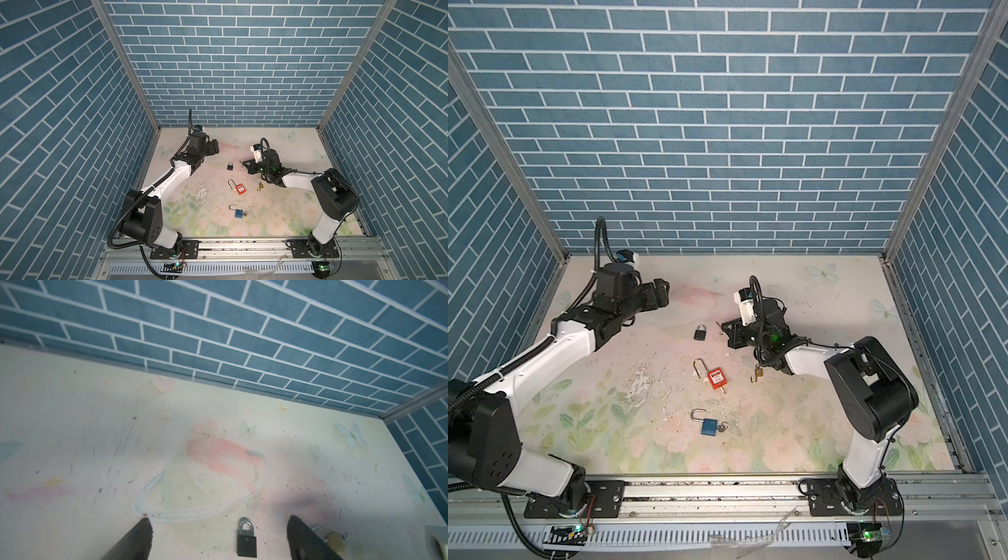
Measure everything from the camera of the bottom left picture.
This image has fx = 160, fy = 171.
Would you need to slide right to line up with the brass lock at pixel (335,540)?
Yes
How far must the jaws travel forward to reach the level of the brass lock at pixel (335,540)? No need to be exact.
About 13cm.
